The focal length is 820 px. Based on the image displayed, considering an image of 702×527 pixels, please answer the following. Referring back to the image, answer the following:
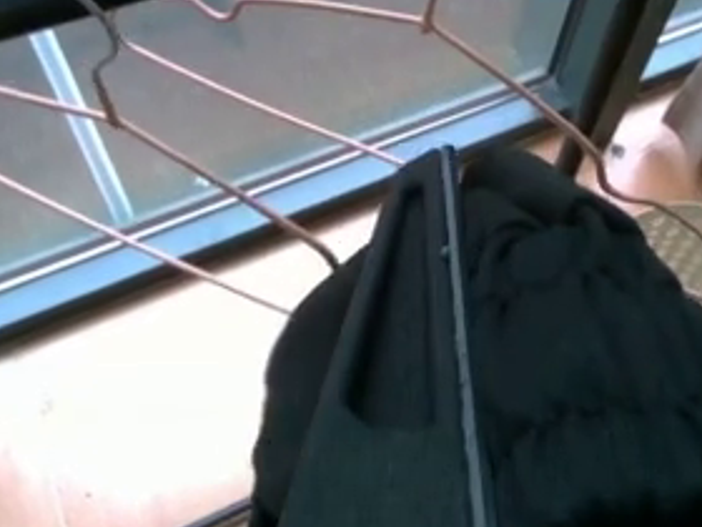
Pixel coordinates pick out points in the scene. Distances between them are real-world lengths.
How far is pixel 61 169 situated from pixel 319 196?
443 mm

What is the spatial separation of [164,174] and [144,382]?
1.134 feet

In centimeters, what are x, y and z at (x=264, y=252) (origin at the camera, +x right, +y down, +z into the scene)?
(-15.5, -2.4, 150.1)

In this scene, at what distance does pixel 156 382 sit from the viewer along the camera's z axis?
4.574 ft

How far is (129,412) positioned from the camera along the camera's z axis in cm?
137.2

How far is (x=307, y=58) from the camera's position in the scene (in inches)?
50.39

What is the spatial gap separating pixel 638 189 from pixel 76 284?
3.475ft

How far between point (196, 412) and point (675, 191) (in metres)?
1.003

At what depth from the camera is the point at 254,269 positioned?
1.486 metres

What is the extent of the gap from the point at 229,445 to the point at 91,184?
0.469 metres

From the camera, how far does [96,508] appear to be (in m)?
1.307

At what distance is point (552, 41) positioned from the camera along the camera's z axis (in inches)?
60.98

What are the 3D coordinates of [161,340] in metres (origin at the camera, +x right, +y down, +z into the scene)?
(-0.320, 0.126, 1.428)

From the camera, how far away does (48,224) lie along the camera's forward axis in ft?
4.421

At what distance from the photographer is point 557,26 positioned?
4.957 feet

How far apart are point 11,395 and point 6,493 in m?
0.156

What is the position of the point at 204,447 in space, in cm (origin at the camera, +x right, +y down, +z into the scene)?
(-23.3, 29.2, 135.0)

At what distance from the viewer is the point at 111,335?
1.430 meters
